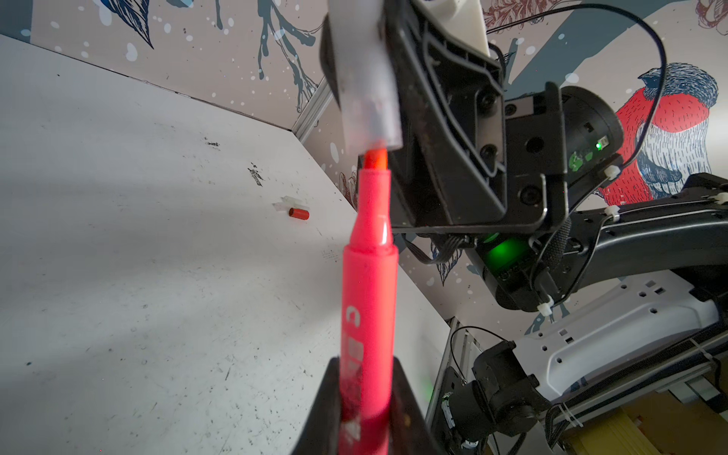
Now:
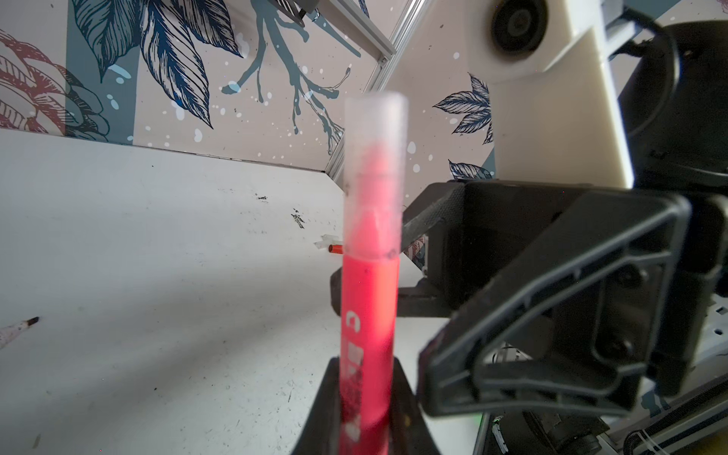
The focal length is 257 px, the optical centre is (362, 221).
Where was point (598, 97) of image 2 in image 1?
moved
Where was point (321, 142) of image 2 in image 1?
[290, 96]
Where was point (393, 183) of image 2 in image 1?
moved
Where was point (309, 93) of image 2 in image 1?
[281, 32]
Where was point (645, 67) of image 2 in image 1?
moved
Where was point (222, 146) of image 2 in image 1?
[165, 75]
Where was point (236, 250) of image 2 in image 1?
[173, 198]
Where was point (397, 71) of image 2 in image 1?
hidden
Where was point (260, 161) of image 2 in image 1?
[214, 104]
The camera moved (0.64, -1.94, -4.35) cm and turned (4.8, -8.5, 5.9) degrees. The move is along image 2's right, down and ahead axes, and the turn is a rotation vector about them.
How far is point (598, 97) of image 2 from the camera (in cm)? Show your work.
In image 1: it moved, so can't triangulate
Estimated depth ≈ 9.0 cm
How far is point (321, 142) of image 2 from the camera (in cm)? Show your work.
In image 1: (290, 96)
Lens distortion: small, but non-square pixels can throw off triangulation
Estimated depth ≈ 86.0 cm
